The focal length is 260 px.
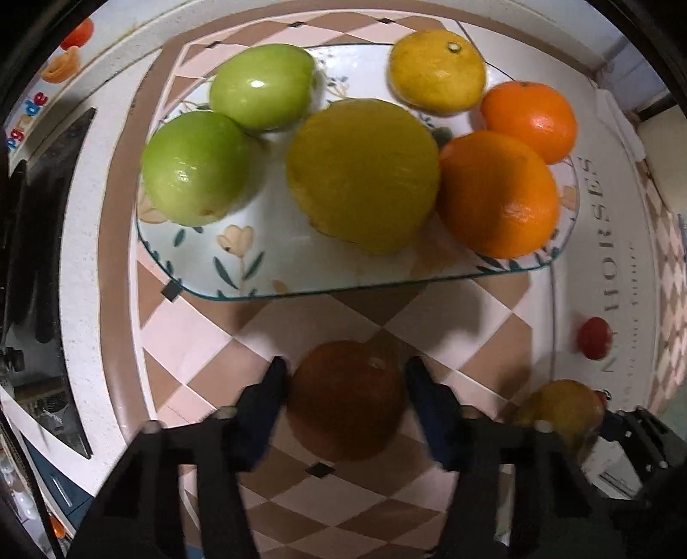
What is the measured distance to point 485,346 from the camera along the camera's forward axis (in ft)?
0.45

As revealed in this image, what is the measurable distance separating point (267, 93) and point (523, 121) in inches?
5.03

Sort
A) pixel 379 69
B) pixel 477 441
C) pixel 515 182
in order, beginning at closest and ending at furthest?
pixel 477 441 < pixel 515 182 < pixel 379 69

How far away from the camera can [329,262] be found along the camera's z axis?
0.12 metres

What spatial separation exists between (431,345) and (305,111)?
145mm

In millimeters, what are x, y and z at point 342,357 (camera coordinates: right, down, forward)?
(-1, 26, 102)

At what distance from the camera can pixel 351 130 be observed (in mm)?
75

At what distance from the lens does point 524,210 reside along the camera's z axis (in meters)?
0.08

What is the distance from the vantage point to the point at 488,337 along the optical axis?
138 mm

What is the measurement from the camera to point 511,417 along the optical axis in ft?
0.45

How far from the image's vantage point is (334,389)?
9.4cm

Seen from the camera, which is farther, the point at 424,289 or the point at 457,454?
the point at 424,289

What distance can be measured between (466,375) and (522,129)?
0.462 ft

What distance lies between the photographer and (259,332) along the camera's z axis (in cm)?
13.8

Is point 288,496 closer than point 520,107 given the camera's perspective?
No

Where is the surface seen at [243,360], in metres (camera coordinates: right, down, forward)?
(-0.058, 0.038, 0.138)

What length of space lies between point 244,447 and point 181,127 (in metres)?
0.13

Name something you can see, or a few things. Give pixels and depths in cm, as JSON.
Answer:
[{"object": "checkered mat", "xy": [451, 310], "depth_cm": 13.9}, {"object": "round dark-orange fruit", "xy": [346, 400], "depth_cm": 9.3}]
